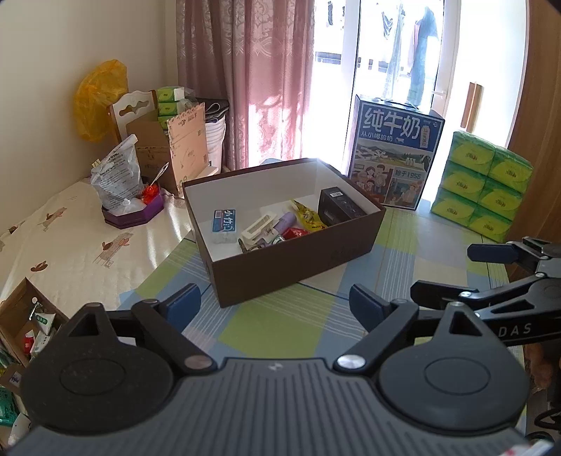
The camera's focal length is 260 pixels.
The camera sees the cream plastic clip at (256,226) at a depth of 21.9 inches.
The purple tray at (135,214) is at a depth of 39.3 inches.
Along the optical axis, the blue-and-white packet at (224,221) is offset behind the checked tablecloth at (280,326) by 6.2 inches.
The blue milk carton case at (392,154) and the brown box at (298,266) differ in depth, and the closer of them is the brown box.
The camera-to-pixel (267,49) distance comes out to 54.4 inches.
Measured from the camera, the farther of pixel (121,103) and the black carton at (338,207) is pixel (121,103).
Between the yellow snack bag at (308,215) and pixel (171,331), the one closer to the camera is pixel (171,331).
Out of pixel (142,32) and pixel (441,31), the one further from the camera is pixel (142,32).
